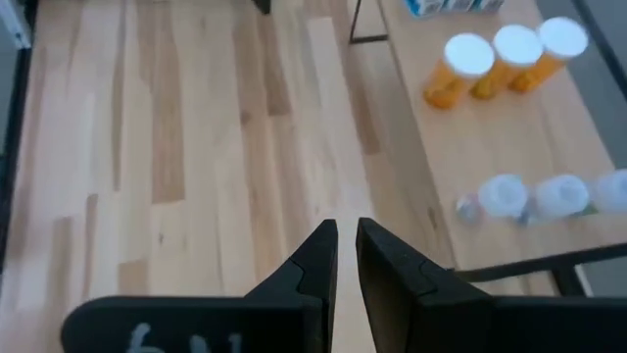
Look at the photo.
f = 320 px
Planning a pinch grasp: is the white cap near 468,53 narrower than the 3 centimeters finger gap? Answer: No
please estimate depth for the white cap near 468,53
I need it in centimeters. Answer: About 29.0 centimeters
